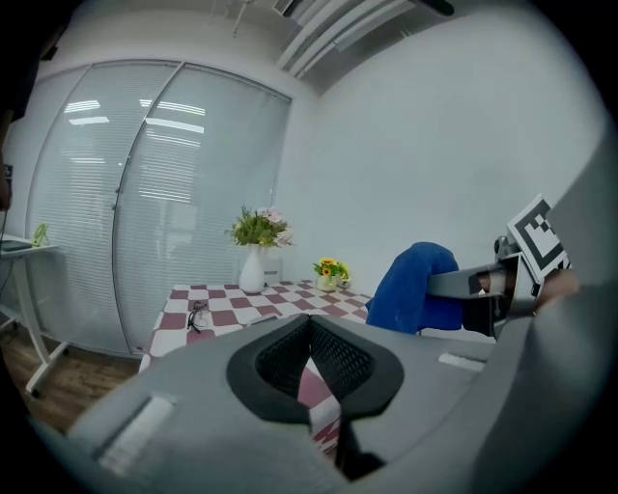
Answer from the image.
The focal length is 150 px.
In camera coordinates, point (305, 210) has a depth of one hundred fourteen centimetres.
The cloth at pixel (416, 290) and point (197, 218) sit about one hundred ten centimetres from each other.
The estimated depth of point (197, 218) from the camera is eighty centimetres.
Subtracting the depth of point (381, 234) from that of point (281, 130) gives forty-two centimetres.
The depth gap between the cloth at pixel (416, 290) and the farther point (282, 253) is one hundred centimetres.
